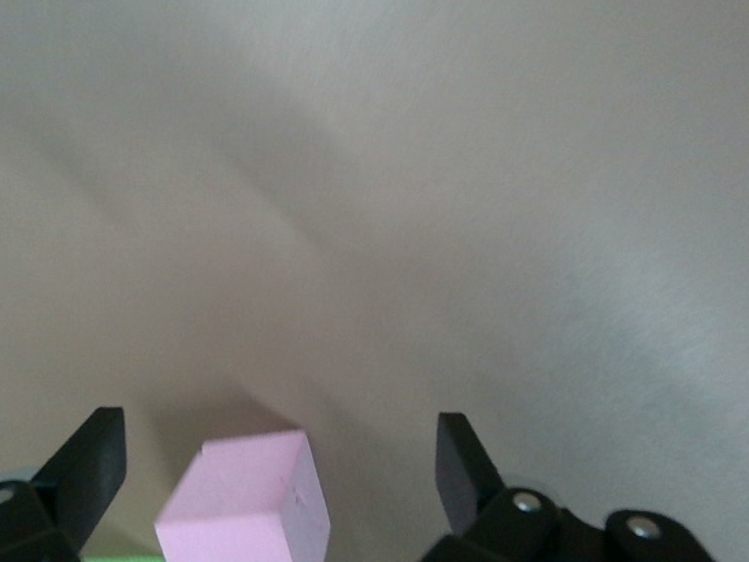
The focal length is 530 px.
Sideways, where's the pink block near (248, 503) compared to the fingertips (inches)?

Left 0.8 inches

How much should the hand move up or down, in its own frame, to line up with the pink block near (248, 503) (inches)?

Down 2.5 inches

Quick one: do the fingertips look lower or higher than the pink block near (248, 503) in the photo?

Higher

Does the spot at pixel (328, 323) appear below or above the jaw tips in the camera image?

Above

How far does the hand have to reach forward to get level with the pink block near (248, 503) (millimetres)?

69 millimetres

